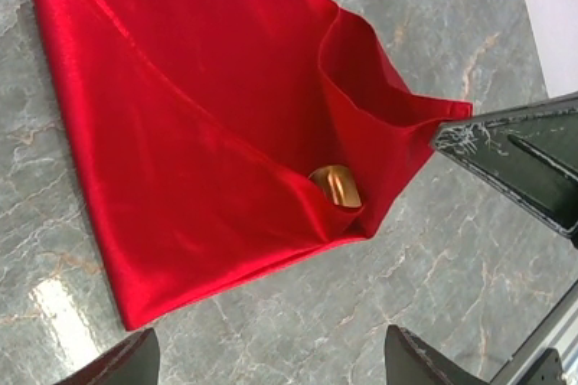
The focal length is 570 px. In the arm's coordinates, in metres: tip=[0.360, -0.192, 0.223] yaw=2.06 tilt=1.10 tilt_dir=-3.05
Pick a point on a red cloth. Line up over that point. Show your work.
Red cloth: pixel (215, 80)
Spot straight below the gripper: (44, 328)
Offset right in the picture: about 0.108 m
Offset up in the picture: about 0.171 m
Picture right, in the arm's axes = (cos(yaw), sin(yaw)) = (cos(2.06), sin(2.06)) = (-0.470, 0.883)
Picture up, in the arm's axes = (-sin(yaw), cos(yaw)) = (-0.883, -0.470)
Move = offset right * picture right + offset up * picture up = 0.108 * (-0.470, 0.883) + 0.171 * (-0.883, -0.470) = (-0.202, 0.015) m
Target = tip + move = (0.360, -0.192) + (-0.202, 0.015) = (0.158, -0.177) m
Length of the move = sqrt((-0.202)^2 + 0.015^2) = 0.203 m
Lined up before moving (within 0.02 m)? 0.203 >= 0.02, so no
